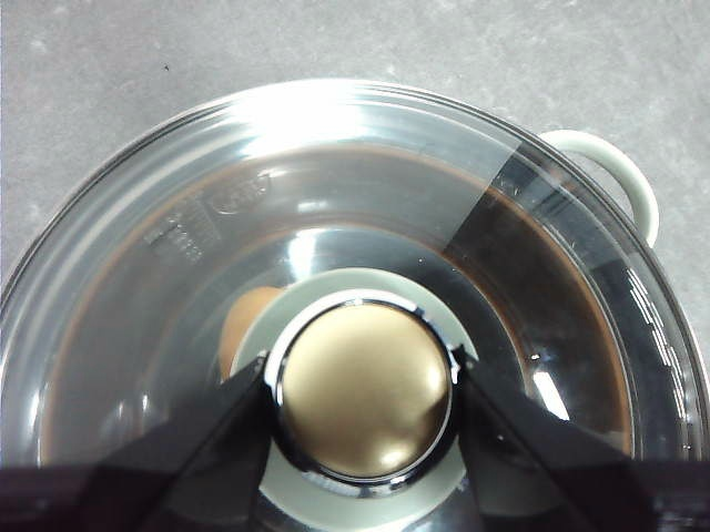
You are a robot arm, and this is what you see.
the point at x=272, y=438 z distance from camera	12 cm
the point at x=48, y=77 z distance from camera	34 cm
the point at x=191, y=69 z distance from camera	35 cm
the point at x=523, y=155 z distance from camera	20 cm
